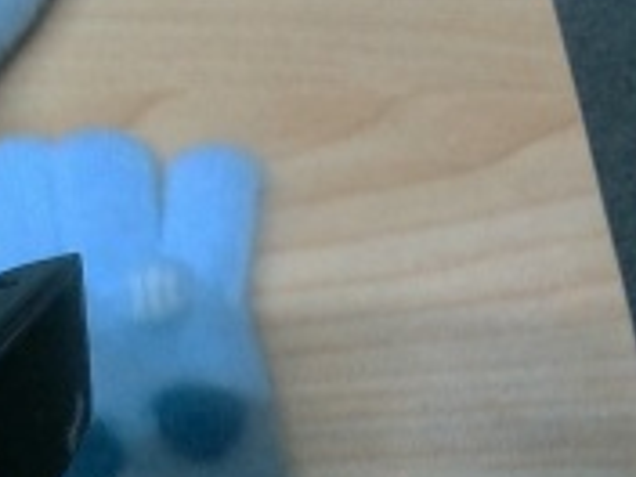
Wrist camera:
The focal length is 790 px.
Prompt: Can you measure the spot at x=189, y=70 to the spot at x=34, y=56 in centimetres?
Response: 3.7 cm

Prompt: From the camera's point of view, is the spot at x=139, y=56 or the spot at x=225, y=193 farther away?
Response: the spot at x=139, y=56

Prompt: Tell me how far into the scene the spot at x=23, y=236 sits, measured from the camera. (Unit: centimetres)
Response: 14.4 cm

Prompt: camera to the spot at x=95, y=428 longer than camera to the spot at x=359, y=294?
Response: no

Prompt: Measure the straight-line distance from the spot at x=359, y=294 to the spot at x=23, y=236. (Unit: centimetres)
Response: 6.3 cm

